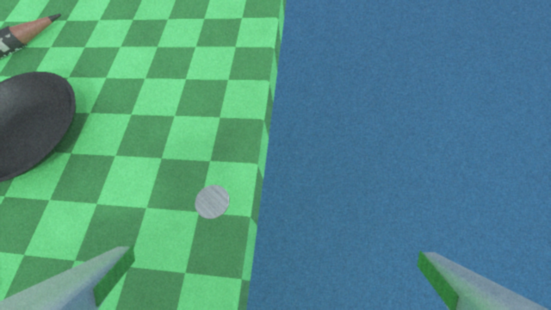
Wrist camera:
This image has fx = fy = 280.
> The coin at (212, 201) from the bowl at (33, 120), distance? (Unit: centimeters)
The direct distance between the coin at (212, 201) and the bowl at (33, 120) works out to 16.1 centimeters.
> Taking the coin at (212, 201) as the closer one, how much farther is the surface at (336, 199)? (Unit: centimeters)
The range offset of the surface at (336, 199) beyond the coin at (212, 201) is 72.9 centimeters.
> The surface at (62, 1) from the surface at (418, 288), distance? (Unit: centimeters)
The surface at (418, 288) lies at a distance from the surface at (62, 1) of about 94.1 centimeters.
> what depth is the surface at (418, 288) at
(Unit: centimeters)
From the lens, the surface at (418, 288) is about 76.9 centimeters away.
